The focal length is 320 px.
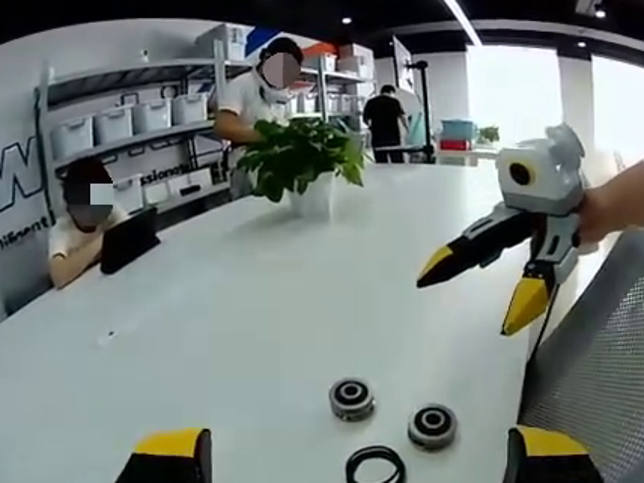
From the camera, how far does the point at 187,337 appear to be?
42.6 centimetres

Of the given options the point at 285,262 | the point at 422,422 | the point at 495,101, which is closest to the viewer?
the point at 422,422

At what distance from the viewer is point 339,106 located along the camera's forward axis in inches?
154.85

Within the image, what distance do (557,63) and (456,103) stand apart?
2.02 m

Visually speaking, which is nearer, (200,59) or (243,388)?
(243,388)

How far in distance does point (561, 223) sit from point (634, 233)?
0.08 m

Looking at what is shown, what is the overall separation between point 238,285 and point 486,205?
73.8 cm

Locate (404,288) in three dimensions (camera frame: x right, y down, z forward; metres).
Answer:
(0.125, 0.071, 0.473)

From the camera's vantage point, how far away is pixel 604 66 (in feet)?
10.12

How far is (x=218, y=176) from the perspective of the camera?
115.97 inches

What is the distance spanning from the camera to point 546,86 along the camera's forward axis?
385.4 cm

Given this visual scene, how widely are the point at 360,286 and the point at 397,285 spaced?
6.0 cm

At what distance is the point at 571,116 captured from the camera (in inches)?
147.84

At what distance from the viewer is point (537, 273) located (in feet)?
0.63

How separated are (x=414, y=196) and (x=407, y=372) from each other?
2.706 feet

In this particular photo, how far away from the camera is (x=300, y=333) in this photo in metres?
0.40

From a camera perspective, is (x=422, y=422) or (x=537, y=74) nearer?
(x=422, y=422)

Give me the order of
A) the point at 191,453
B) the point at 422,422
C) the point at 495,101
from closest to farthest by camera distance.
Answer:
1. the point at 191,453
2. the point at 422,422
3. the point at 495,101

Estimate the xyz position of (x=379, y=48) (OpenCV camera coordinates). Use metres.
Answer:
(0.890, -3.584, 5.023)

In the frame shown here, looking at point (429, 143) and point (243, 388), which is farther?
point (429, 143)

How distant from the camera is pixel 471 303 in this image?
0.40m

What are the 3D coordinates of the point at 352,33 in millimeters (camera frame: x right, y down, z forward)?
(338, -3376, 4336)

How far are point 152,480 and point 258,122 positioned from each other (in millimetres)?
930
